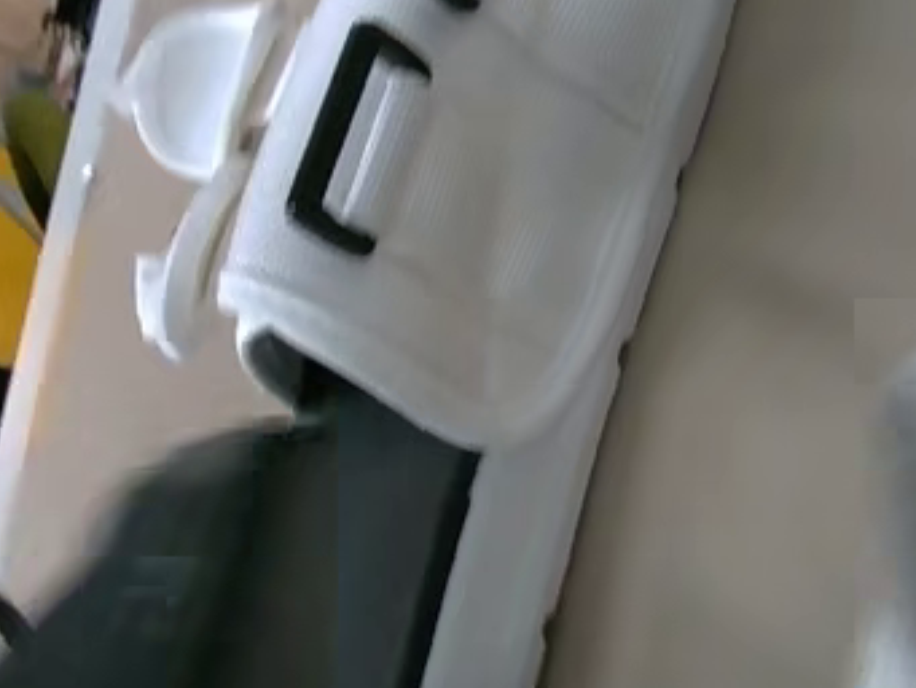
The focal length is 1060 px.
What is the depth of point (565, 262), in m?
0.185
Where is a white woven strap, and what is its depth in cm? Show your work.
Location: (471, 146)
Opposite edges: (301, 45), (666, 180)
Apparent span = sqrt((666 - 301)**2 + (180 - 45)**2) = 389 px
True span ~ 6.8 cm
Distance from the camera = focal length * true span / apparent span = 1060 * 6.8 / 389 = 18.5 cm
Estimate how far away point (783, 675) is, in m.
0.161
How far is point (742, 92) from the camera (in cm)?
19.5
